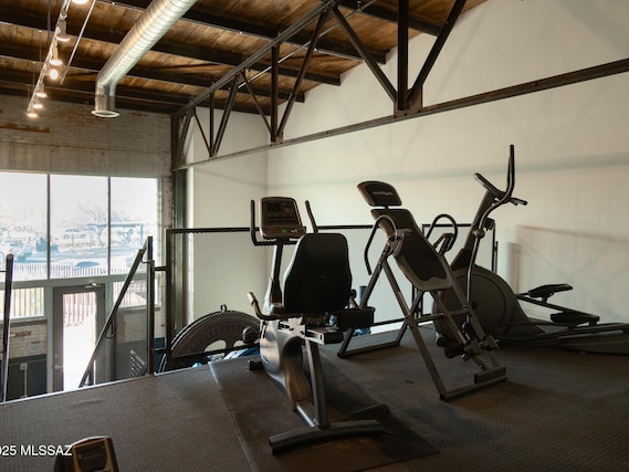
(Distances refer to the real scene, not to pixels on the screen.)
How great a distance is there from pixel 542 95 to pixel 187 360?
4335mm

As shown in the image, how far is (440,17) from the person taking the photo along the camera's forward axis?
545 centimetres

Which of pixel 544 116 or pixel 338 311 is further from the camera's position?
pixel 544 116

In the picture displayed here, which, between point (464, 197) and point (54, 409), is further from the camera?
point (464, 197)

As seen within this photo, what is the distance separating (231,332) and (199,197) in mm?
5187

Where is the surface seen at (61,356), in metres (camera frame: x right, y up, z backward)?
(-4.66, -2.22, -8.56)

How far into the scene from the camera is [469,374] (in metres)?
3.45

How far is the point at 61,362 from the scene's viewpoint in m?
8.57

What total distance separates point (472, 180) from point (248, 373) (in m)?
3.44

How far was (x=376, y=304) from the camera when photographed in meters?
6.47

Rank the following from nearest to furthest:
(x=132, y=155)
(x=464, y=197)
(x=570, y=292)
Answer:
(x=570, y=292)
(x=464, y=197)
(x=132, y=155)

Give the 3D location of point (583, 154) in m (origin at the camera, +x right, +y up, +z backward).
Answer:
(2.62, 0.80, -4.35)

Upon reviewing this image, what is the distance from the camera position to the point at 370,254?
645cm

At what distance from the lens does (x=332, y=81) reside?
299 inches

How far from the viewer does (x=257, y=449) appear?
7.83 ft

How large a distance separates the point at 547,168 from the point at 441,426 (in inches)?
125

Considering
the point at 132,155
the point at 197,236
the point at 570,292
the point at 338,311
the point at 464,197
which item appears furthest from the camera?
the point at 132,155

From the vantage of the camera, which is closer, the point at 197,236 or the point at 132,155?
the point at 197,236

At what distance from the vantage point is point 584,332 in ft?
12.6

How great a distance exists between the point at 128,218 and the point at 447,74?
21.9 feet

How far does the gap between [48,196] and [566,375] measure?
868 centimetres

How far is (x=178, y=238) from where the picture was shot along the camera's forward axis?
9268 millimetres

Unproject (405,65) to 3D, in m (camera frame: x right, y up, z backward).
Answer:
(0.82, 1.53, -4.08)
